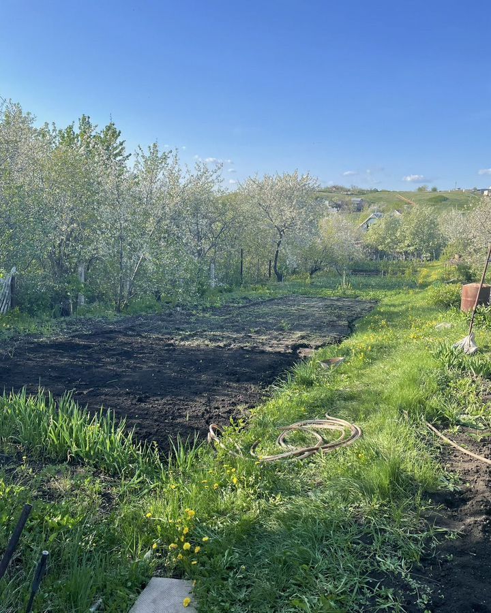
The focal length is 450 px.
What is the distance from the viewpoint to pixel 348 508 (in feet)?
9.59

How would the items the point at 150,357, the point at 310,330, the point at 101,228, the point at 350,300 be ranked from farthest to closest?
the point at 350,300, the point at 101,228, the point at 310,330, the point at 150,357

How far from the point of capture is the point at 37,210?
11867 millimetres

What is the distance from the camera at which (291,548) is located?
2578mm

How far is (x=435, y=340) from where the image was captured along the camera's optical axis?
7348 millimetres

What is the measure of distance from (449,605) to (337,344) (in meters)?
6.74

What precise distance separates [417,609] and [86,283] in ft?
43.4

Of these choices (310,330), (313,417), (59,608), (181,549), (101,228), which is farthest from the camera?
(101,228)

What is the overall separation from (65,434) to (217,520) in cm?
176

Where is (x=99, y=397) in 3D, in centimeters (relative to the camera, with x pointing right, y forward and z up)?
(-183, 563, -114)

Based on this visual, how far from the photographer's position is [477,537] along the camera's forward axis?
8.75 feet

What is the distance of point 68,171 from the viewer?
13.1 metres

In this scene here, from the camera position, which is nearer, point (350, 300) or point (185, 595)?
point (185, 595)

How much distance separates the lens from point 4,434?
13.7 ft

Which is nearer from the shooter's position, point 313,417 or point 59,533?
point 59,533

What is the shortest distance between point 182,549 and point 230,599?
0.44 m

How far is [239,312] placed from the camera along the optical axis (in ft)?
45.4

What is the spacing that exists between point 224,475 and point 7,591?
154 centimetres

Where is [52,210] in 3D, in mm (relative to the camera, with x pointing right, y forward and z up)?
(-5356, 12477, 2664)

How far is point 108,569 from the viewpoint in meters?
2.51

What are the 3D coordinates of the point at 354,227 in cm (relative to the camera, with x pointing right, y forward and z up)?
(973, 4012, 704)

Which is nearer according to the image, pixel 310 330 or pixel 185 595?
pixel 185 595

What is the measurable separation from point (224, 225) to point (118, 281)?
417 inches
